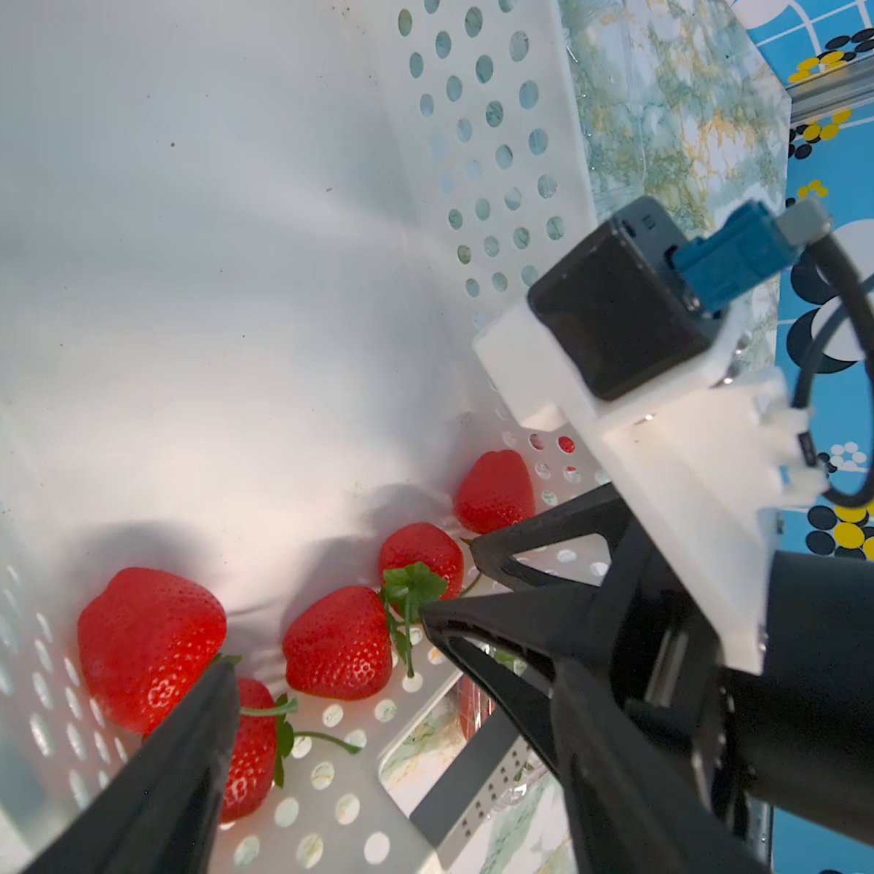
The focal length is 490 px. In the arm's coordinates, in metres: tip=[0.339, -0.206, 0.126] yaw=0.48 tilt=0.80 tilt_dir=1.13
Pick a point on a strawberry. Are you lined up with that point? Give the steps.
Strawberry: pixel (149, 642)
Spot straight below the gripper: (196, 553)
Error right in the image ≈ -0.021 m
Error up in the image ≈ -0.016 m
Image right, in the arm's axes = (cos(yaw), sin(yaw)) = (cos(0.48), sin(0.48)) = (0.887, 0.462)
Image up, in the arm's axes = (-sin(yaw), cos(yaw)) = (-0.462, 0.887)
Move = error right × image right + error up × image up = -0.021 × (0.887, 0.462) + (-0.016) × (-0.462, 0.887) = (-0.011, -0.024) m
New position = tip + move = (0.339, -0.206) + (-0.011, -0.024) = (0.328, -0.230) m
Length of the move = √((-0.011)² + (-0.024)²) = 0.026 m
Lined up (within 0.02 m)? 0.026 ≥ 0.02, so no
